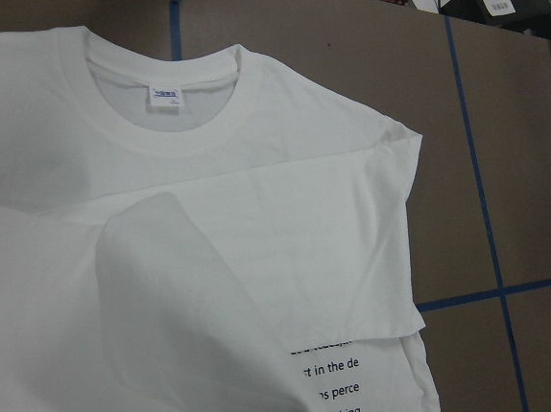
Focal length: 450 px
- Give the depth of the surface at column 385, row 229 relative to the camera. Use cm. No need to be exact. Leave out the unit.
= 51
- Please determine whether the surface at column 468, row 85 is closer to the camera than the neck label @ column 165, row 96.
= No.
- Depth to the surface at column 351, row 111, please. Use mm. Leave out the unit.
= 525
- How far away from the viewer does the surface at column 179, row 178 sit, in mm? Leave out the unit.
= 414
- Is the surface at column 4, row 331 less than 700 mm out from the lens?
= Yes.
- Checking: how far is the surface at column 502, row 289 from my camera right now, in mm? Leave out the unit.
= 568
